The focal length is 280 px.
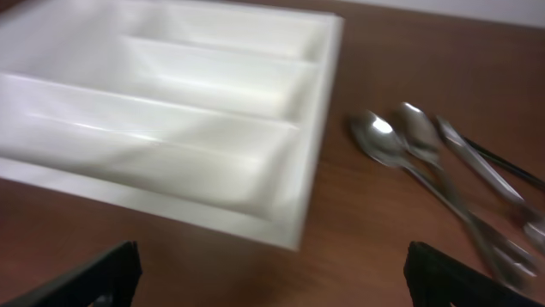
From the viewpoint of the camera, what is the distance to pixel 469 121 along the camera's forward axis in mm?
328

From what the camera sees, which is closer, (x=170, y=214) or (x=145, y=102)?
(x=170, y=214)

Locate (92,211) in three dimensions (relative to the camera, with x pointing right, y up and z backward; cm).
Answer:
(-16.0, -5.2, -24.4)

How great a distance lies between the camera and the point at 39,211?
0.243 metres

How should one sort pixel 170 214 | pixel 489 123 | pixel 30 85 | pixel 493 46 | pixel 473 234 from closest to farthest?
pixel 170 214 < pixel 473 234 < pixel 30 85 < pixel 489 123 < pixel 493 46

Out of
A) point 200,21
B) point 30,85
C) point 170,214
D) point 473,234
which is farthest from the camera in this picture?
point 200,21

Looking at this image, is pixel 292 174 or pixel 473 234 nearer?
pixel 292 174

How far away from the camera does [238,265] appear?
218 mm

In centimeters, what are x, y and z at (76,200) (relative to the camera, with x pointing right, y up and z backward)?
(-17.9, -4.3, -25.0)

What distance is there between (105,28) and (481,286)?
51.3 centimetres

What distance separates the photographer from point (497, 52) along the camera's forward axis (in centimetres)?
42.9

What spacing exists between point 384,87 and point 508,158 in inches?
6.10

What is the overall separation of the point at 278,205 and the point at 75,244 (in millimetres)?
172

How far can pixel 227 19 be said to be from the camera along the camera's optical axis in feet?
1.314

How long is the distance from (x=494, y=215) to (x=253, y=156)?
226 mm

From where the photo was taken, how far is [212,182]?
0.264m

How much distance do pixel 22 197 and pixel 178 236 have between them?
6.09 inches

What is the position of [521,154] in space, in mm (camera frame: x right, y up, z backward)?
(265, -1, -297)

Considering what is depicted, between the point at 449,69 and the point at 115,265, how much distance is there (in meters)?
0.461

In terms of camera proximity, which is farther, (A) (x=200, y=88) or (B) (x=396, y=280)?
(A) (x=200, y=88)

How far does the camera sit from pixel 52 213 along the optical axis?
0.793 feet

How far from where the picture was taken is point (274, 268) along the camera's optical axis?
216 millimetres

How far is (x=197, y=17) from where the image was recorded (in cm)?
40.7
